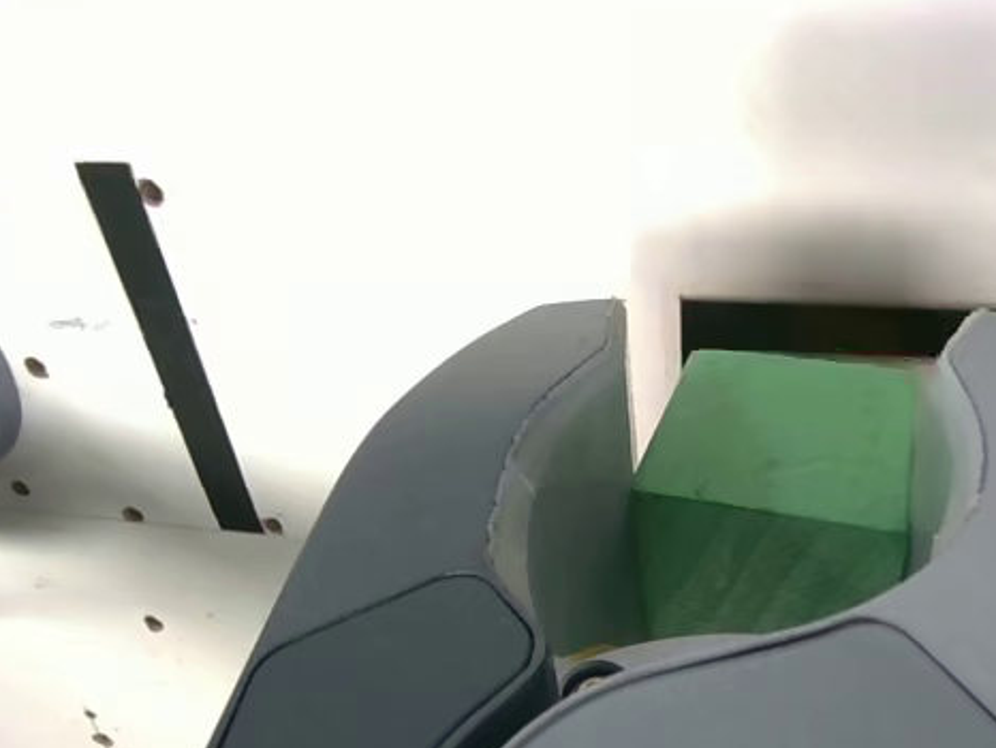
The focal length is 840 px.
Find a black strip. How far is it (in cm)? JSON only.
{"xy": [120, 212], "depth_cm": 26.7}
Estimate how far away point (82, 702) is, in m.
0.424
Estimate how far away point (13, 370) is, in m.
0.312
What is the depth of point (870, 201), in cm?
22.3
